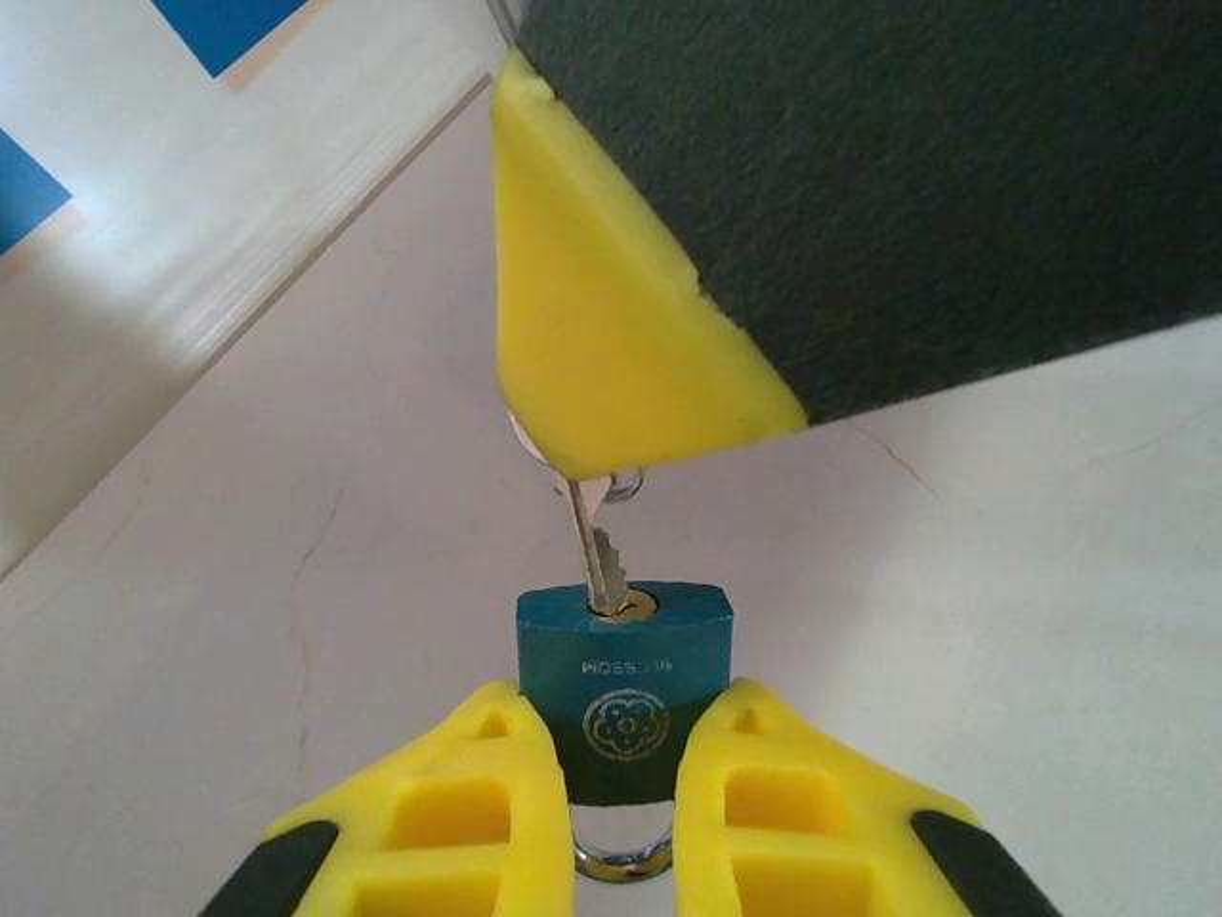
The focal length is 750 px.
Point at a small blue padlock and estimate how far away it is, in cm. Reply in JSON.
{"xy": [625, 669], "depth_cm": 8.4}
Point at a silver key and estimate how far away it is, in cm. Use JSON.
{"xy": [596, 551], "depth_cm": 8.7}
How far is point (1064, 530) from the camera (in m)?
0.238
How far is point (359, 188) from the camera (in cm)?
60.8
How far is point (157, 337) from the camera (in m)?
0.516
